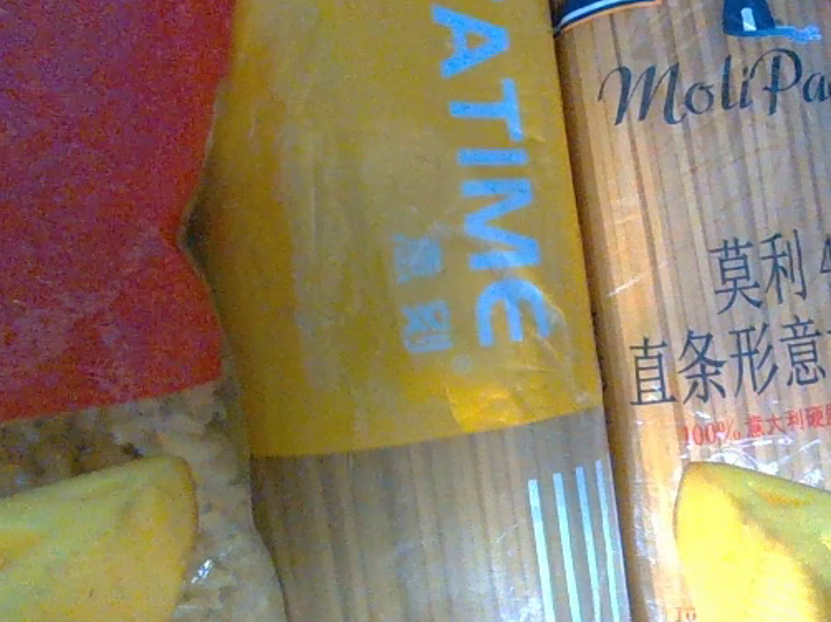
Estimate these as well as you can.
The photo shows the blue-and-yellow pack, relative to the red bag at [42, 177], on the right.
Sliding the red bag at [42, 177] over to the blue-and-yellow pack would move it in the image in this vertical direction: down.
